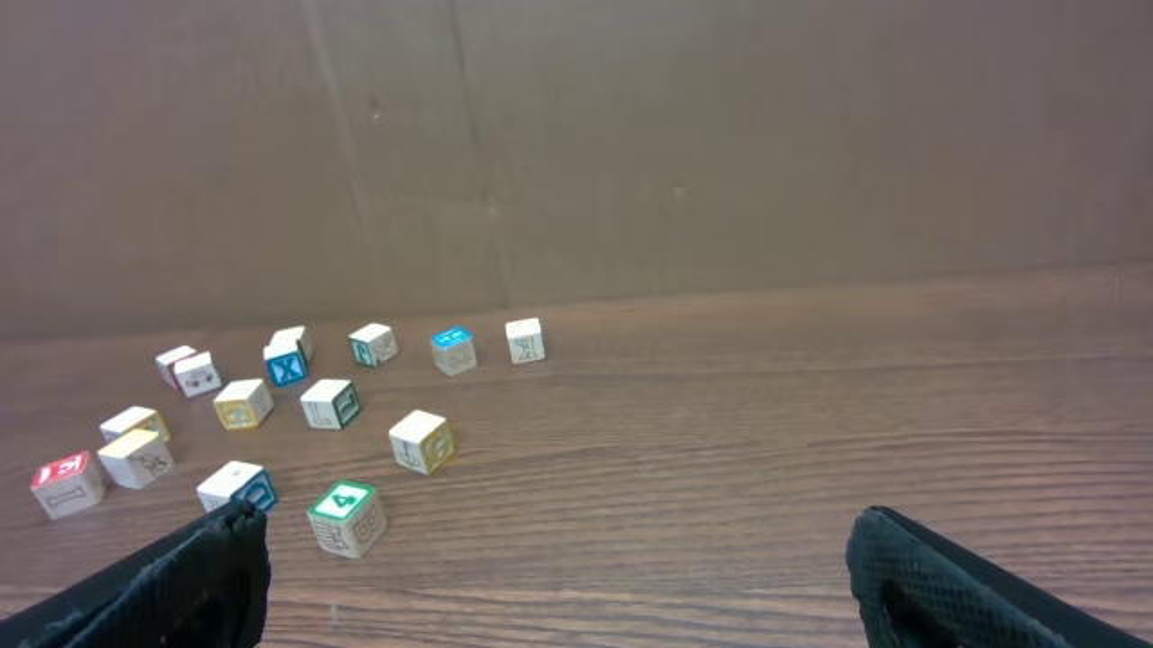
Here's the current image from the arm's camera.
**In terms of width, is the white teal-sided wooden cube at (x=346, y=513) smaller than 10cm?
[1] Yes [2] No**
1

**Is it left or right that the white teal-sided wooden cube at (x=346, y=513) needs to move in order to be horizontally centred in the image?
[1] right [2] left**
1

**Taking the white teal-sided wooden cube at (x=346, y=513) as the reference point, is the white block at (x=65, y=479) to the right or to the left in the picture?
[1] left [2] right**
1

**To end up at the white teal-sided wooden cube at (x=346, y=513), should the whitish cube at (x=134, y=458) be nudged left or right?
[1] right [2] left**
1

